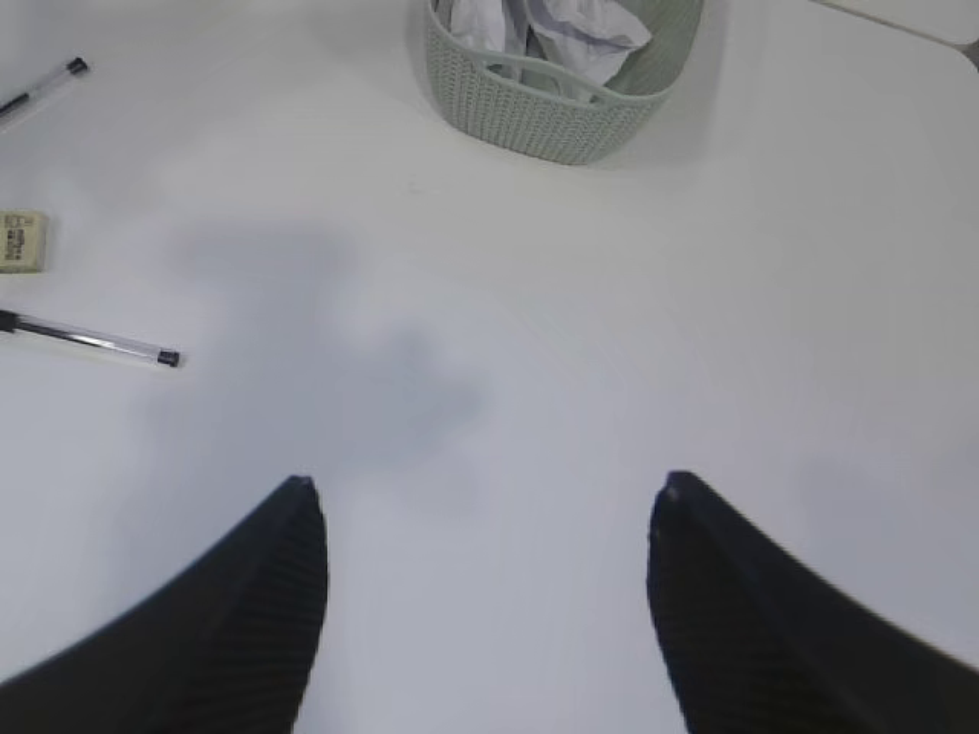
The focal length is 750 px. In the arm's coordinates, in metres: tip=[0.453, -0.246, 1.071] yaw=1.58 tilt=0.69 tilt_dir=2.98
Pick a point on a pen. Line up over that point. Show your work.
Pen: pixel (84, 340)
Spot straight below the gripper: (399, 522)
Gap right in the picture ≈ -0.166 m
Gap up in the picture ≈ 0.096 m
Picture right, in the arm's axes = (cos(yaw), sin(yaw)) = (cos(1.58), sin(1.58)) = (-0.009, 1.000)
Picture up, in the arm's axes = (-sin(yaw), cos(yaw)) = (-1.000, -0.009)
Move = gap right · picture right + gap up · picture up = -0.166 · (-0.009, 1.000) + 0.096 · (-1.000, -0.009) = (-0.095, -0.167) m
Target = tip + move = (0.453, -0.246) + (-0.095, -0.167) = (0.358, -0.413) m
Length of the move = √((-0.095)² + (-0.167)²) = 0.192 m
Lined up before the move (within 0.02 m)? 0.192 ≥ 0.02, so no
